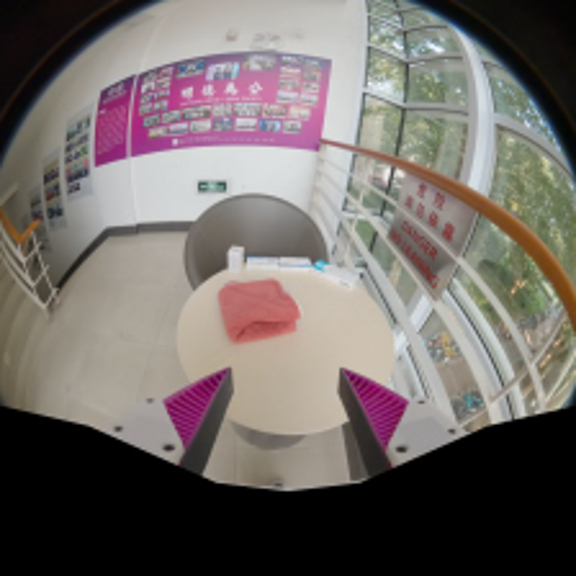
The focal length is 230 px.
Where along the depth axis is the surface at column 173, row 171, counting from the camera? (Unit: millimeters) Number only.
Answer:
2053
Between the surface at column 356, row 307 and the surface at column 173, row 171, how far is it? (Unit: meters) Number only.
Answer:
2.467
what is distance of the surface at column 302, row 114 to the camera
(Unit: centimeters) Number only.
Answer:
177.9
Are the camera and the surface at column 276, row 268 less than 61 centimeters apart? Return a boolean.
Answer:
False
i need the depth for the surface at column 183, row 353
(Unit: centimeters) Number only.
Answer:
47.1
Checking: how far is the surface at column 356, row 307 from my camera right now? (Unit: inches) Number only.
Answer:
26.2
